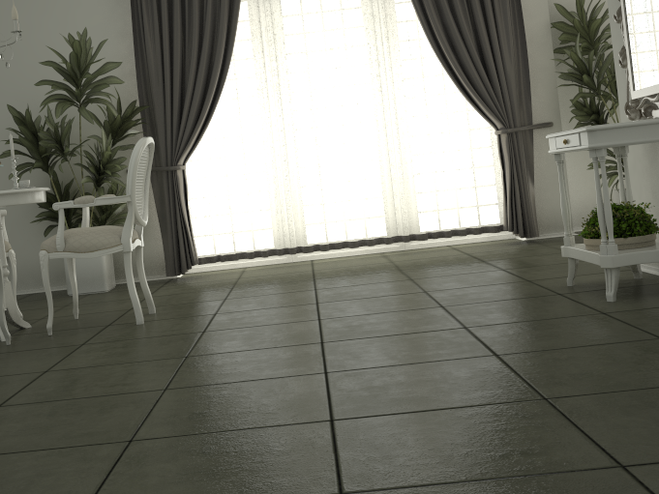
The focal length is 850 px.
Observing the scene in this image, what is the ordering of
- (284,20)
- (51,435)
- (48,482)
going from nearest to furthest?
(48,482)
(51,435)
(284,20)

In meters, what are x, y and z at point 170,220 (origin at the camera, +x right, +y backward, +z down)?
(-1.32, -7.05, -0.22)

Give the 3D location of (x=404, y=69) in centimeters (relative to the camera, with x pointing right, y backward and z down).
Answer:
(64, -717, -150)

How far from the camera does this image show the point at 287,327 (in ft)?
13.8

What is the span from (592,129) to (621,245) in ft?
1.98

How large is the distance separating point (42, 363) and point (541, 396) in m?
2.35

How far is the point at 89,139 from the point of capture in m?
6.53

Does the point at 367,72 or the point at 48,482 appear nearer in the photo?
the point at 48,482

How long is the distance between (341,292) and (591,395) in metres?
2.84

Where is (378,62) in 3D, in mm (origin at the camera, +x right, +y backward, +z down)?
(420, -7202, -1570)

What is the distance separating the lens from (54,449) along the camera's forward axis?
8.17 ft

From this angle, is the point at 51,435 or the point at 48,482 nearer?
the point at 48,482

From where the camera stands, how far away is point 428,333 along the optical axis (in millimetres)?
3691

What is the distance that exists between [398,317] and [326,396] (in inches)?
55.6

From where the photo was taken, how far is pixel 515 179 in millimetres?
7000

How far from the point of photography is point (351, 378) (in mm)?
3008

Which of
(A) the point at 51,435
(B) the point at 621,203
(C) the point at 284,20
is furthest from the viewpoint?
(C) the point at 284,20

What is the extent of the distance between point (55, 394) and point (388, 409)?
136 centimetres

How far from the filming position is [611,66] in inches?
292

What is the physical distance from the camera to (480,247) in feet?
23.4

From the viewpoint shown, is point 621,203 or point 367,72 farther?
point 367,72

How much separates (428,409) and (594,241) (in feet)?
6.60

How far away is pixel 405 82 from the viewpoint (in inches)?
283
